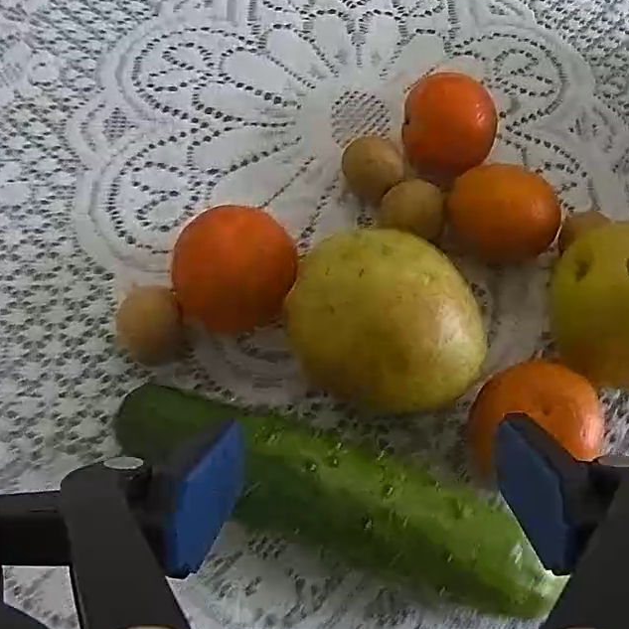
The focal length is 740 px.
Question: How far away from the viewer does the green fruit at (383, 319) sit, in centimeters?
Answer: 22.6cm

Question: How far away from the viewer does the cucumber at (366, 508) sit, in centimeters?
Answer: 21.5cm

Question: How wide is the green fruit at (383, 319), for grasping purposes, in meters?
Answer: 0.062m

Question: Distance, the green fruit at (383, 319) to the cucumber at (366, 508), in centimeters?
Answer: 5.8cm

